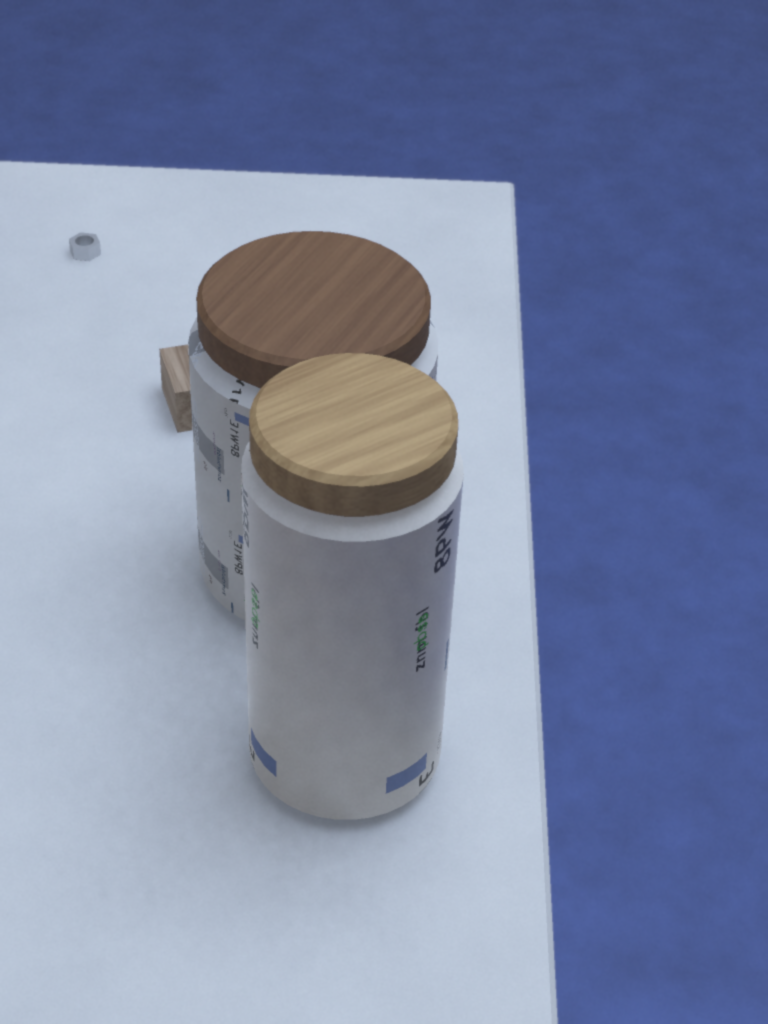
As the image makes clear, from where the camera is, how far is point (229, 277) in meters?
0.586

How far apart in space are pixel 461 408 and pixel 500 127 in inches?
70.98

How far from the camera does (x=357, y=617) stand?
507 mm

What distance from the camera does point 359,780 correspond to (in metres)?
0.556

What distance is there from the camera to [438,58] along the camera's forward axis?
8.572 feet

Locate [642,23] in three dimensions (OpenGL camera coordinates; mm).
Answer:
(398, 752, -2718)

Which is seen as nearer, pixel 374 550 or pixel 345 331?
pixel 374 550

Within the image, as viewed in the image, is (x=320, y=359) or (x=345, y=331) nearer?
(x=320, y=359)

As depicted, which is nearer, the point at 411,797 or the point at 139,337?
the point at 411,797

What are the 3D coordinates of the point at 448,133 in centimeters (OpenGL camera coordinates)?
(8.9, 52.5, -245.1)

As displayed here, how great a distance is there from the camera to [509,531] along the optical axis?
0.683 m

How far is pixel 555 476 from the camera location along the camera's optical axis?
1913 mm

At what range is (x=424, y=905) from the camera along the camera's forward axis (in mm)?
553

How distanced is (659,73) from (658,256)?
48.7 cm

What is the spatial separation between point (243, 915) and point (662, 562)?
1314 mm

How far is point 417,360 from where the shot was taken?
1.908ft

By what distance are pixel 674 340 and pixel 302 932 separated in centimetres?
164.0

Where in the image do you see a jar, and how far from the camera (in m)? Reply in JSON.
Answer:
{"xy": [349, 581], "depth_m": 0.498}
